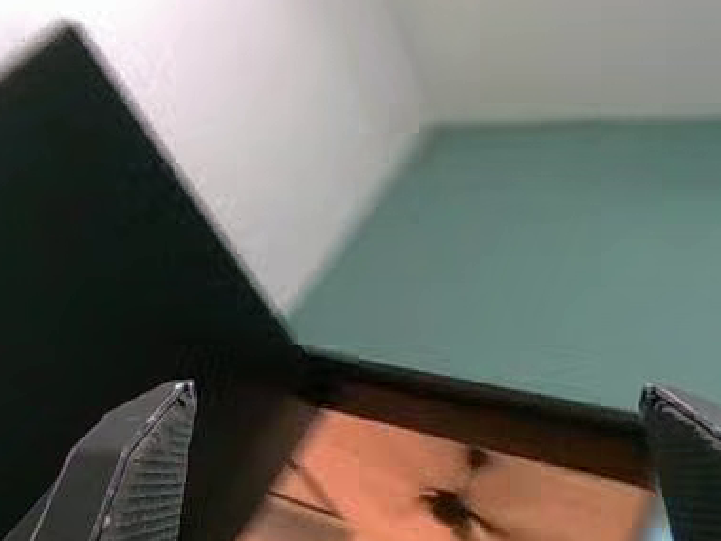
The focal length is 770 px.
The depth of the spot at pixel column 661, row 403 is 10.7 centimetres.
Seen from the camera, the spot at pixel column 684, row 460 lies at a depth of 9.7 centimetres.
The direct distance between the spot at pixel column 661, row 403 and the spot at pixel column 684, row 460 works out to 1.2 centimetres.
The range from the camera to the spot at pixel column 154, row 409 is 9.8 centimetres.
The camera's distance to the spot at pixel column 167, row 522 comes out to 9.4 centimetres.
